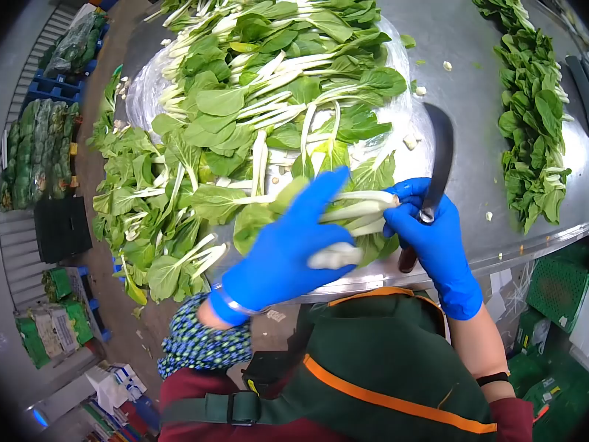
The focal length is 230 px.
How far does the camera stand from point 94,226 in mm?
824

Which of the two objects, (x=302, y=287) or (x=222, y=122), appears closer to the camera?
(x=302, y=287)

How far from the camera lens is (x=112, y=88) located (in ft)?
2.279

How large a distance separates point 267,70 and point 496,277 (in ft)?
5.849

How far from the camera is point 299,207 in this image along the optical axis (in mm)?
221

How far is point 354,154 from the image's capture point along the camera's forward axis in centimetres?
40.2

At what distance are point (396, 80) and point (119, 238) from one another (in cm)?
79.8

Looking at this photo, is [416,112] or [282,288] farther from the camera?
[416,112]

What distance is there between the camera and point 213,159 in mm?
418

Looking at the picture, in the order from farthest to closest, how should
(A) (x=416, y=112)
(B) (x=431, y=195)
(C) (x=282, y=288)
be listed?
(A) (x=416, y=112), (C) (x=282, y=288), (B) (x=431, y=195)

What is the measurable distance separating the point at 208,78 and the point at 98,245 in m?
2.432

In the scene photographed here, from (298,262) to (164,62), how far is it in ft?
2.273

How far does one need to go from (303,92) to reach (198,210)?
0.326 metres

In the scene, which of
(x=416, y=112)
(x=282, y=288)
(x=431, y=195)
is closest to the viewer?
(x=431, y=195)

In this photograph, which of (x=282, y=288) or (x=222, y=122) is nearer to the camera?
(x=282, y=288)

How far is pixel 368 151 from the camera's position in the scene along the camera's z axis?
0.398 m

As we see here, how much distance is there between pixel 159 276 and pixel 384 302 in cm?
50.7

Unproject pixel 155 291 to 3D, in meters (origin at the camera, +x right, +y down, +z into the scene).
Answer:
(-0.358, 0.182, 0.483)

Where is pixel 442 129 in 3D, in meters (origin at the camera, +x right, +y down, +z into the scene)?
(0.100, -0.062, 0.120)

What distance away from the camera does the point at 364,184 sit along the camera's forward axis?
15.92 inches

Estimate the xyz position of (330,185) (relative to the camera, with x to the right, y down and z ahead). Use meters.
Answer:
(0.037, -0.035, 0.223)

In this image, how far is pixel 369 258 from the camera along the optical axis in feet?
1.398

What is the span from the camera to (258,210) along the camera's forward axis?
30.7 centimetres
